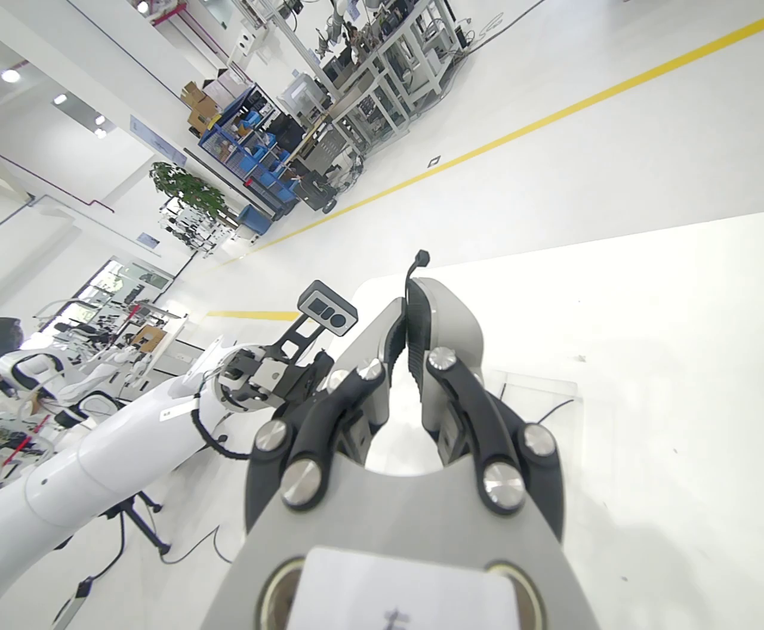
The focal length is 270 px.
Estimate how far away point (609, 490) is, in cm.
24.6
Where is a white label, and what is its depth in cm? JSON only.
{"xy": [346, 589], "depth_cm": 4.4}
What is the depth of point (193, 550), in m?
1.554
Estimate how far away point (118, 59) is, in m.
3.557
